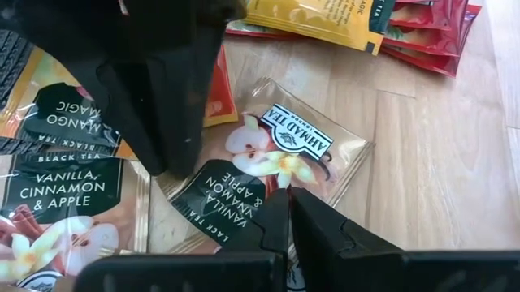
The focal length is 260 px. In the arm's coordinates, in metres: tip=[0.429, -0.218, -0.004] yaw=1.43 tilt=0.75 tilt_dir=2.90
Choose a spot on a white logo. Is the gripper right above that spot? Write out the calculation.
White logo: pixel (298, 138)
Spot straight below the gripper: (278, 205)
Gap right in the image ~ 0.011 m
Gap up in the image ~ 0.035 m
Image right, in the arm's axes = (cos(yaw), sin(yaw)) = (cos(1.43), sin(1.43)) = (0.140, 0.990)
Image up, in the arm's axes = (-sin(yaw), cos(yaw)) = (-0.990, 0.140)
Move = gap right * image right + gap up * image up = 0.011 * (0.140, 0.990) + 0.035 * (-0.990, 0.140) = (-0.033, 0.016) m
Goal = tip + move = (0.429, -0.218) + (-0.033, 0.016) = (0.396, -0.202) m
Length of the move = sqrt((-0.033)**2 + 0.016**2) = 0.037 m
Lined up (within 0.02 m)? 0.037 >= 0.02, so no
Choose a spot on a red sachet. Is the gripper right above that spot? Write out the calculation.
Red sachet: pixel (443, 64)
Spot straight below the gripper: (278, 205)
Gap right in the image ~ 0.090 m
Gap up in the image ~ 0.073 m
Image right, in the arm's axes = (cos(yaw), sin(yaw)) = (cos(1.43), sin(1.43)) = (0.140, 0.990)
Image up, in the arm's axes = (-sin(yaw), cos(yaw)) = (-0.990, 0.140)
Move = gap right * image right + gap up * image up = 0.090 * (0.140, 0.990) + 0.073 * (-0.990, 0.140) = (-0.060, 0.099) m
Goal = tip + move = (0.429, -0.218) + (-0.060, 0.099) = (0.369, -0.119) m
Length of the move = sqrt((-0.060)**2 + 0.099**2) = 0.116 m
Lined up (within 0.02 m)? 0.116 >= 0.02, so no
